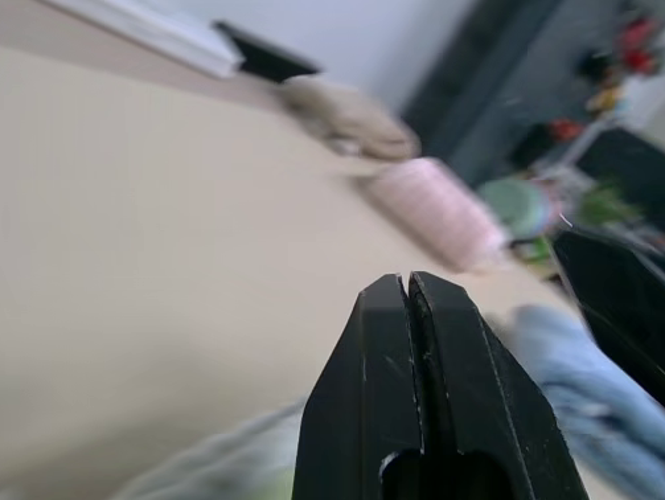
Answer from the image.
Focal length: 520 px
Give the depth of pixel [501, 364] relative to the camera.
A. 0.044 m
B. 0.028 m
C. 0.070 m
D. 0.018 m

C. 0.070 m

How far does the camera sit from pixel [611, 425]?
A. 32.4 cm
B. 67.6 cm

A. 32.4 cm

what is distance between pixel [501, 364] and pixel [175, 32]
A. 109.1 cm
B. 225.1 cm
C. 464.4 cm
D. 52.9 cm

D. 52.9 cm

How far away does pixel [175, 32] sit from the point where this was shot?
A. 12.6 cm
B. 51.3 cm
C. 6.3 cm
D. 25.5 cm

B. 51.3 cm

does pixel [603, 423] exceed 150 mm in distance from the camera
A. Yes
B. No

A. Yes

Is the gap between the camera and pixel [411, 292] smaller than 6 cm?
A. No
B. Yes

A. No

